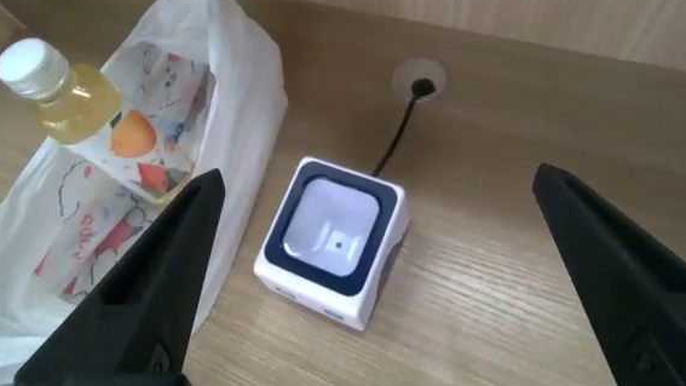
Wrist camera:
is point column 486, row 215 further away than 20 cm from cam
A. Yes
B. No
A
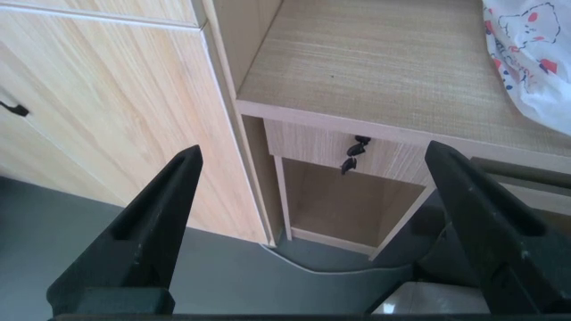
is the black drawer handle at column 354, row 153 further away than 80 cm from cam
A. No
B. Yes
A
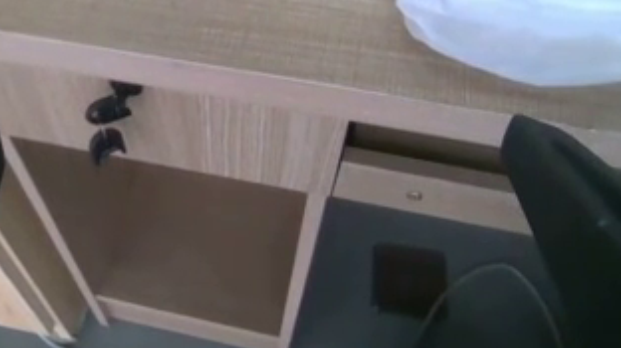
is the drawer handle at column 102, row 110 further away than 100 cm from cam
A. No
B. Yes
A
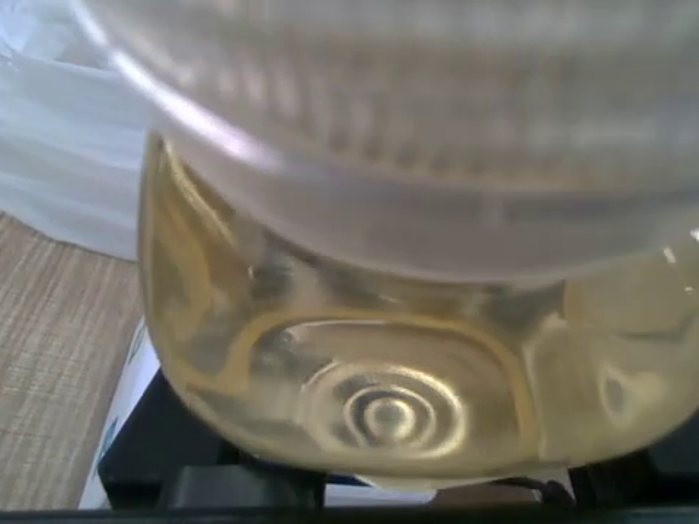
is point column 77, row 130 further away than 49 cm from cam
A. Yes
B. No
B
